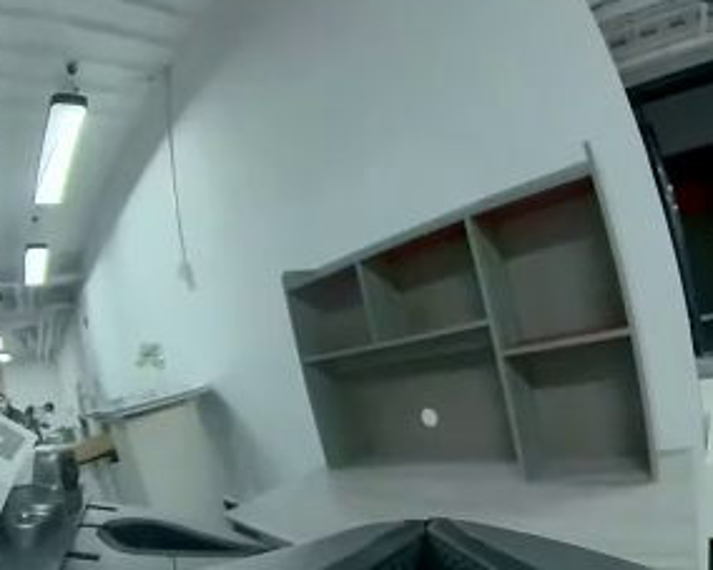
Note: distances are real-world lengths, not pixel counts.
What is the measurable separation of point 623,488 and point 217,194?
71.84 inches

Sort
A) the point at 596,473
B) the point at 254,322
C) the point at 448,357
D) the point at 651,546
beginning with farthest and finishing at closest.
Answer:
the point at 254,322, the point at 448,357, the point at 596,473, the point at 651,546

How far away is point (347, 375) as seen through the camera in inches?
46.75

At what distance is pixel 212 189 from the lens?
69.99 inches

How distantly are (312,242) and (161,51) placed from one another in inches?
73.76

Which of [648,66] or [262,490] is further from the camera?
[648,66]

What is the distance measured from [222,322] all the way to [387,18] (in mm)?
1380

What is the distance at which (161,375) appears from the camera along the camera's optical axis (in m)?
2.262

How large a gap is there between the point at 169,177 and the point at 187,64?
25.59 inches

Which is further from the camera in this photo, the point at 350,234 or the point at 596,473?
the point at 350,234

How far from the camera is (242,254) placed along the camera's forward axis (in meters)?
1.594

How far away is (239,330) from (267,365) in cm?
23.4

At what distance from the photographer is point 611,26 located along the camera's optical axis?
7.017 feet

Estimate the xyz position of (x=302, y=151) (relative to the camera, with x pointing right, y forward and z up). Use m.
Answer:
(-0.191, 1.307, 0.456)

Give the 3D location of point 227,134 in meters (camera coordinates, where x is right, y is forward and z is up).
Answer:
(-0.587, 1.680, 0.672)

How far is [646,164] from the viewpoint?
0.605m

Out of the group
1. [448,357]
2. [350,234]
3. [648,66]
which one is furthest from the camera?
[648,66]

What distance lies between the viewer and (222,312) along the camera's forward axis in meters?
1.743

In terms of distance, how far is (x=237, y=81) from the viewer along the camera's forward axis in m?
1.627

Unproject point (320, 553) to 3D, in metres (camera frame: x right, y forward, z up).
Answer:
(-0.011, 0.081, -0.065)

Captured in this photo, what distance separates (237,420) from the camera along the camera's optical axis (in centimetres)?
173.5

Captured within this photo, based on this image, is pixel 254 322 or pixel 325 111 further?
pixel 254 322

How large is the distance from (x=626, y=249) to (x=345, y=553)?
779 millimetres
